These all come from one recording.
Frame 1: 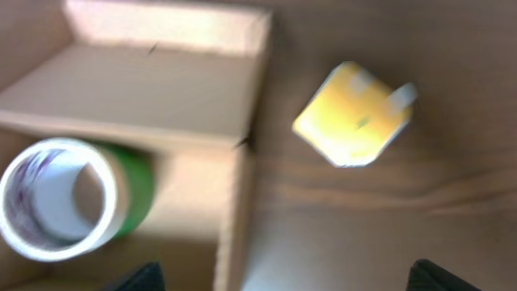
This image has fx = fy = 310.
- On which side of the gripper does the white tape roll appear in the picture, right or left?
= left
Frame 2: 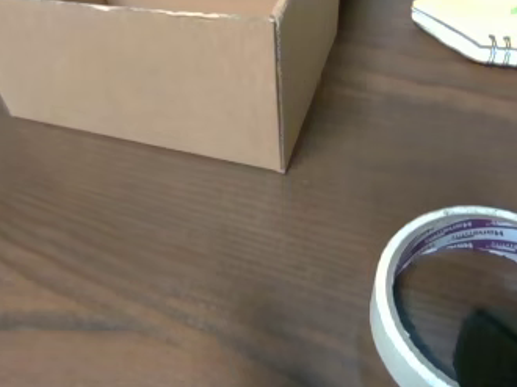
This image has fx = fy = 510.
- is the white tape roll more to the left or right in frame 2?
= right
